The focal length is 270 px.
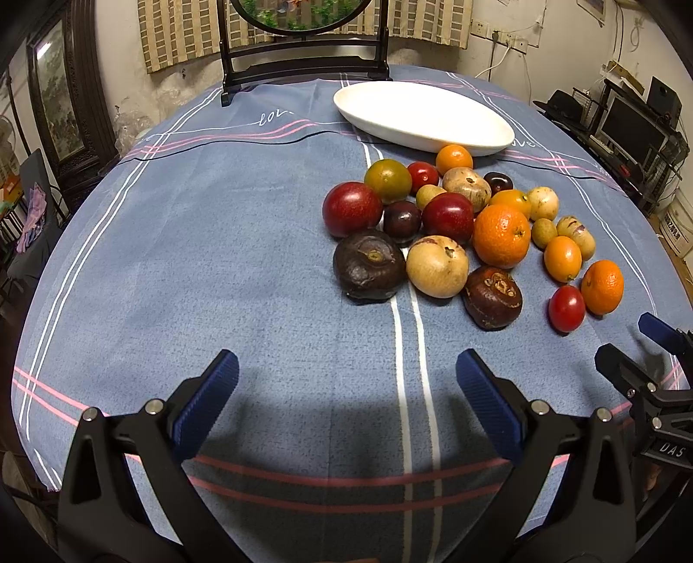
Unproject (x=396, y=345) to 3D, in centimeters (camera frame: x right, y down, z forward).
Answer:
(2.8, 3.9, 14.2)

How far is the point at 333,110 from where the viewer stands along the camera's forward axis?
0.35m

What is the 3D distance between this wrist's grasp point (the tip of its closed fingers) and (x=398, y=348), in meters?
0.03

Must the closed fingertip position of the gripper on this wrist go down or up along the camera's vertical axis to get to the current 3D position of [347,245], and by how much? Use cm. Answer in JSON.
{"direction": "up", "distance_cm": 5.2}

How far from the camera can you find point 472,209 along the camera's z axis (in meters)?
0.17

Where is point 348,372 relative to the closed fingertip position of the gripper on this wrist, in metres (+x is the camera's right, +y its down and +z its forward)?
(0.001, 0.016, 0.001)

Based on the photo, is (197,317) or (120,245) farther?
(120,245)

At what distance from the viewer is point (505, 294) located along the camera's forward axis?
141 mm

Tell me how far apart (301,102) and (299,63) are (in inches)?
7.69

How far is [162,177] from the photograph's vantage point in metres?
0.25

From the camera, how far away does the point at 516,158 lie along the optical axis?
28.6 cm

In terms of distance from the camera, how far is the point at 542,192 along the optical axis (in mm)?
192

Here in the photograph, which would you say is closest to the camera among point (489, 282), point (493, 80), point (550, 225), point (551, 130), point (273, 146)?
point (489, 282)

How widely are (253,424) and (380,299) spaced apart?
0.10m

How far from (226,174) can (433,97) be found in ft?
1.20

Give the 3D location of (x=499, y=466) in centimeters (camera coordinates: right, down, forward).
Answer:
(7.6, 9.5, 8.9)

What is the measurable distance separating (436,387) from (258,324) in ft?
0.34

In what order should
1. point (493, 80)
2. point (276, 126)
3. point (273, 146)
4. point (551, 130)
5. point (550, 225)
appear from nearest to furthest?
point (550, 225) < point (273, 146) < point (276, 126) < point (551, 130) < point (493, 80)

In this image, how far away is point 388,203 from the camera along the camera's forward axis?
0.20 m

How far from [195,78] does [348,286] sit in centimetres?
138.7

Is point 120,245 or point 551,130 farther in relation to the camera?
point 551,130

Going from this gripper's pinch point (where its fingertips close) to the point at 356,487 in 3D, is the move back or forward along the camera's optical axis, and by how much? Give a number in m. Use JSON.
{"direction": "back", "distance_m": 0.041}

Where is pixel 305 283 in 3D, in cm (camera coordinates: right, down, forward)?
(-2.6, 0.5, 16.7)

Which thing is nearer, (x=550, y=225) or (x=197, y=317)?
(x=197, y=317)

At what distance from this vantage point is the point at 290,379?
0.13 m

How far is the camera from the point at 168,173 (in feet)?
0.82

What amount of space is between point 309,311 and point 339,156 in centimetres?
17.6
